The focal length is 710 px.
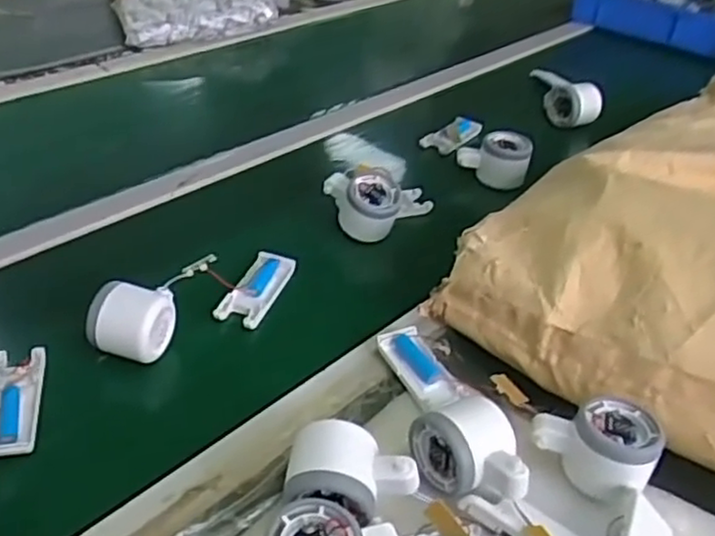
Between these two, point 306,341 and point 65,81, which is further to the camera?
point 65,81

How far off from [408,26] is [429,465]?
4.161ft

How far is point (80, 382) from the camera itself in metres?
0.570

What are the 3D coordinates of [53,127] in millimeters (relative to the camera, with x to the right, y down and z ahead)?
(-389, -180, 884)

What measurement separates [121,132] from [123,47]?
0.272 m

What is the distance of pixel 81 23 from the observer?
1.185 meters

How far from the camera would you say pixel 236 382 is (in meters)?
0.623

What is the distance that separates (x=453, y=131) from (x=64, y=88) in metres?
0.542

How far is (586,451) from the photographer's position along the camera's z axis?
1.670ft

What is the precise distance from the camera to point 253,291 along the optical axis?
0.658 meters

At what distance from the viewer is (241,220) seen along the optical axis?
0.750 meters

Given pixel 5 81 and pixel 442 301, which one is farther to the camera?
pixel 5 81

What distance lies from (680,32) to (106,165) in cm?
100.5

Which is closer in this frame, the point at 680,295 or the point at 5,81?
the point at 680,295

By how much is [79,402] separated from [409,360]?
0.896ft

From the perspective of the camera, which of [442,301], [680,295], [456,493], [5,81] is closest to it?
[456,493]

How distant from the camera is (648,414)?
0.513 metres

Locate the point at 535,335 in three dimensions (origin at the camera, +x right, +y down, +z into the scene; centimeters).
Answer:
(14.2, 5.4, 58.2)

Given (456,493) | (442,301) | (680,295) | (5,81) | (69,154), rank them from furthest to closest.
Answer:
(5,81)
(69,154)
(442,301)
(680,295)
(456,493)

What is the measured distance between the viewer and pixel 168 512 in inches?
18.52

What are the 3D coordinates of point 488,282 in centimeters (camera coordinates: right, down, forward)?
(11.0, 1.2, 60.7)

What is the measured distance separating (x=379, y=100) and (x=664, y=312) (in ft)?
1.821

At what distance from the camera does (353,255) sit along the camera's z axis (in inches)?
29.58
